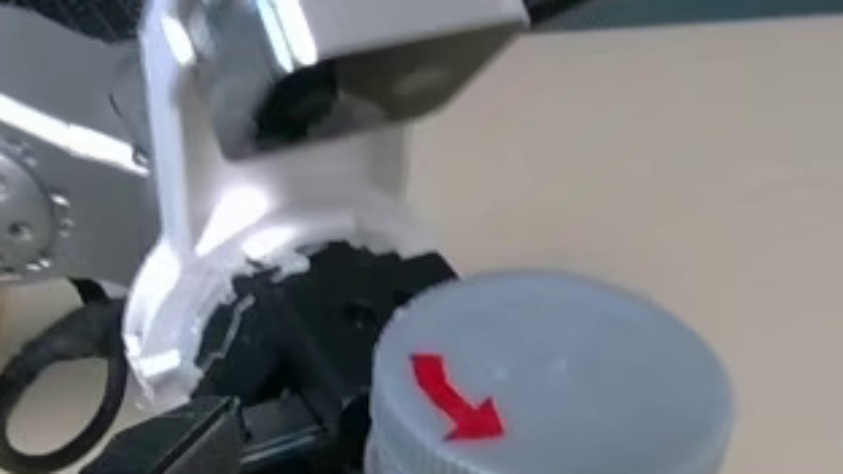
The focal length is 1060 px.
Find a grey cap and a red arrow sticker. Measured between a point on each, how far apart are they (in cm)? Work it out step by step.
Grey cap: pixel (548, 402), depth ≈ 14.7 cm
Red arrow sticker: pixel (469, 421), depth ≈ 14.3 cm
Gap in the image plane ≈ 1.1 cm
Depth gap = 14.7 - 14.3 = 0.4 cm
Straight-line distance = √(gap in the image plane² + depth gap²) = √(1.1² + 0.4²) = 1.2 cm
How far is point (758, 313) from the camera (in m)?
0.459
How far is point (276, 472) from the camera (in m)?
0.185
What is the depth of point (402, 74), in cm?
17.8
